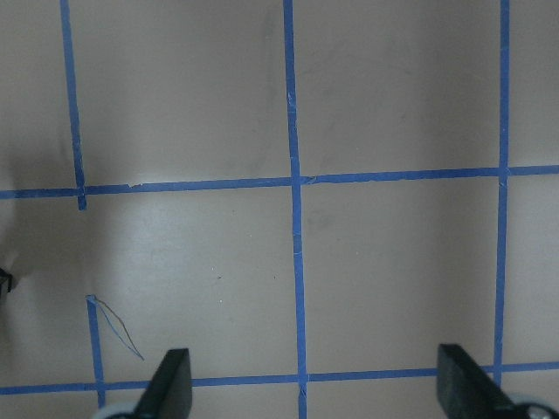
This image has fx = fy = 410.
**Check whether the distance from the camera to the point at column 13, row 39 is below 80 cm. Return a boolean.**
True

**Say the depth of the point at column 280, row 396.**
About 49.9 cm.

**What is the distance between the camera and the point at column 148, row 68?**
About 44.7 cm.

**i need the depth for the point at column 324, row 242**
About 47.4 cm.

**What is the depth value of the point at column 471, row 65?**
About 44.9 cm.

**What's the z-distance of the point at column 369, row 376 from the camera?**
About 49.6 cm.

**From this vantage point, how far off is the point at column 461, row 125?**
About 45.7 cm.

